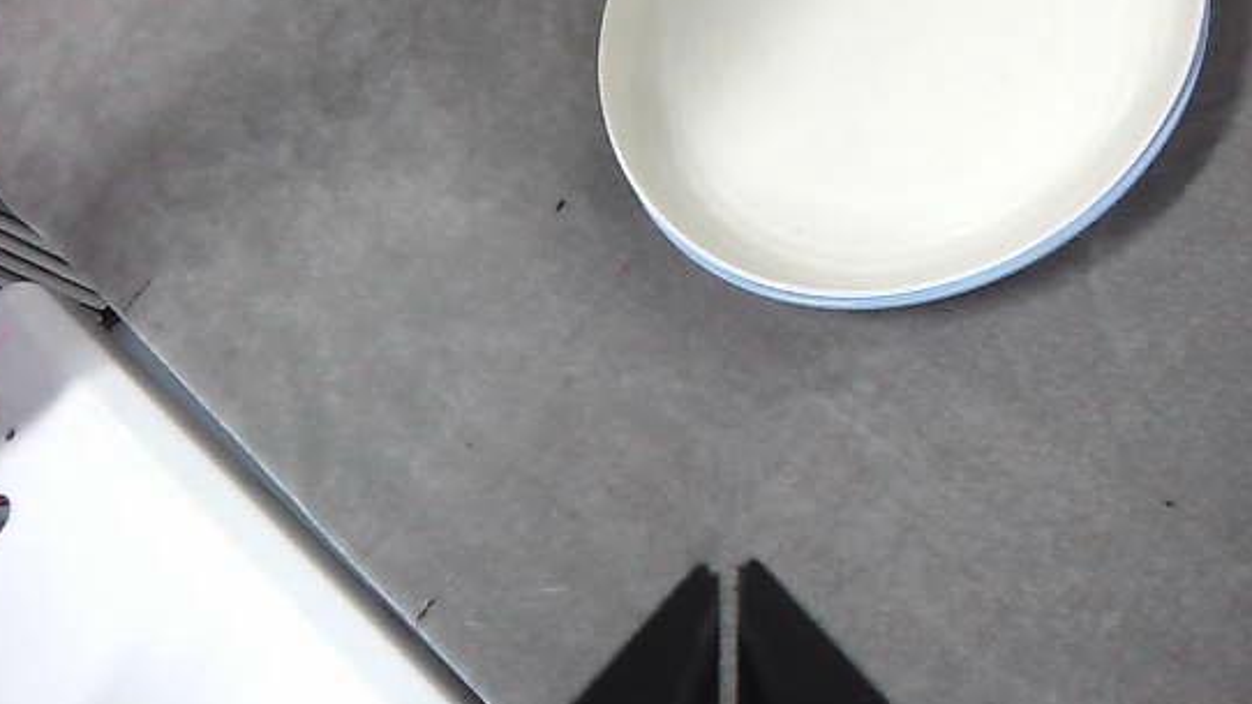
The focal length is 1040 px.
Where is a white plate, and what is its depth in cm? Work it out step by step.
Location: (906, 21)
Endpoints: (601, 51), (1202, 51)
Apparent size = 1202 - 601 = 601 px
True size: about 20.2 cm
Distance = focal length * true size / apparent size = 1040 * 20.2 / 601 = 35.0 cm
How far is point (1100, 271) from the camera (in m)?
0.33
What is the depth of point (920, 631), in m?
0.31
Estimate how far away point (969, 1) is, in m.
0.37
